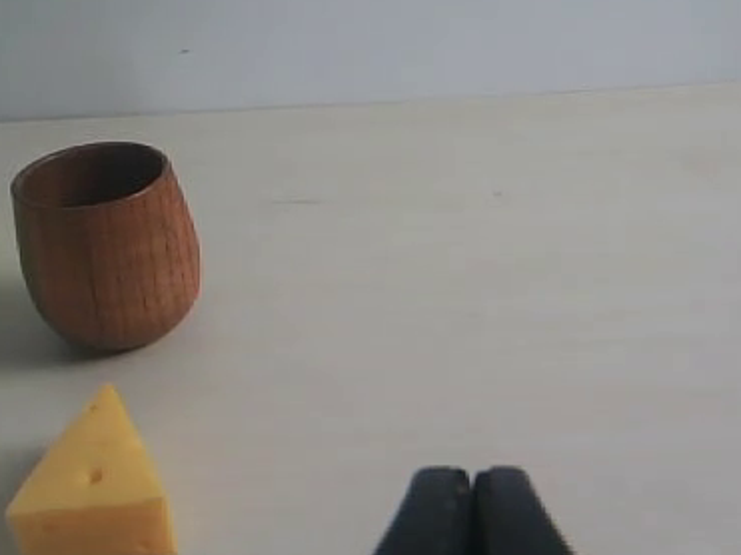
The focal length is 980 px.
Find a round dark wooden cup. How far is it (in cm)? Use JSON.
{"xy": [108, 244], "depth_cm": 39.2}
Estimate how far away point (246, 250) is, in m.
0.50
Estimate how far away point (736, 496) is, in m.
0.35
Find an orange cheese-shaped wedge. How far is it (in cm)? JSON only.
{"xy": [90, 510], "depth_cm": 30.9}
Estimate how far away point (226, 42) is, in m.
0.63
